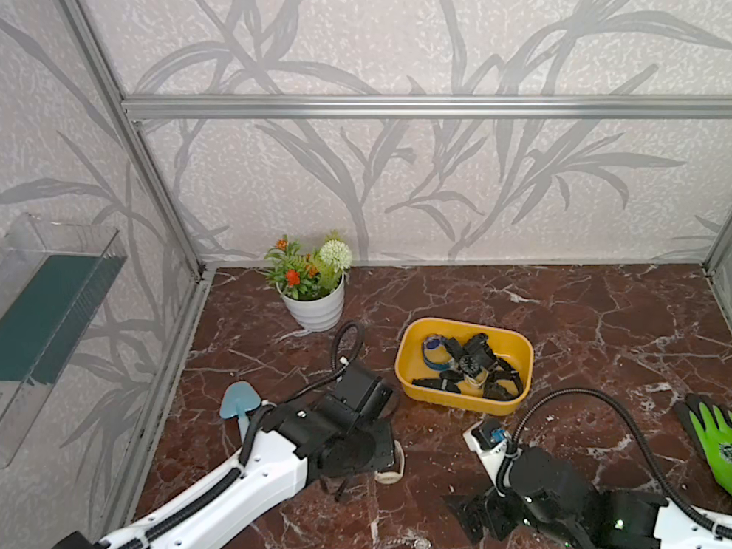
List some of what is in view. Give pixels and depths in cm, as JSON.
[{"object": "white ribbed flower pot", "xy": [322, 312], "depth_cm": 106.4}, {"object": "artificial green flower plant", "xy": [301, 275], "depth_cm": 100.4}, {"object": "green and black work glove", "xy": [730, 451], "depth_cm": 92.3}]
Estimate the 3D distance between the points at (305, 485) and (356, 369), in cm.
14.7
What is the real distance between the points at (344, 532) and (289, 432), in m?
0.361
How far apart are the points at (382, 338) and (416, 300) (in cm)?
12.8
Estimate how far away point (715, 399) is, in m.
1.014
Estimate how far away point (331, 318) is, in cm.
108.6
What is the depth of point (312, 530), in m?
0.861
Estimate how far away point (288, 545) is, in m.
0.847
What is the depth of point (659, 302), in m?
1.170
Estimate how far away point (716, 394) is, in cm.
102.2
